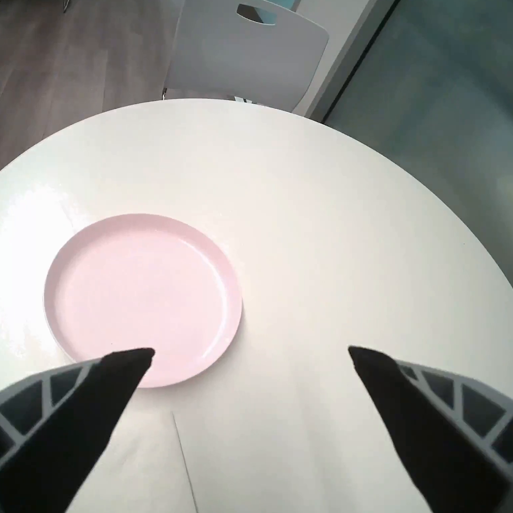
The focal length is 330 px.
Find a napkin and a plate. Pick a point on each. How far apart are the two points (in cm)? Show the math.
Napkin: at (148, 499), depth ≈ 23.2 cm
Plate: at (142, 299), depth ≈ 32.3 cm
Difference across the image ≈ 15.2 cm
Depth difference = 32.3 - 23.2 = 9.1 cm
Distance = √(difference across the image² + depth difference²) = √(15.2² + 9.1²) = 17.7 cm
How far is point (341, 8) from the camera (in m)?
1.04
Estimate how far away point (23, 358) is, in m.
0.25
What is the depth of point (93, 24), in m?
2.08
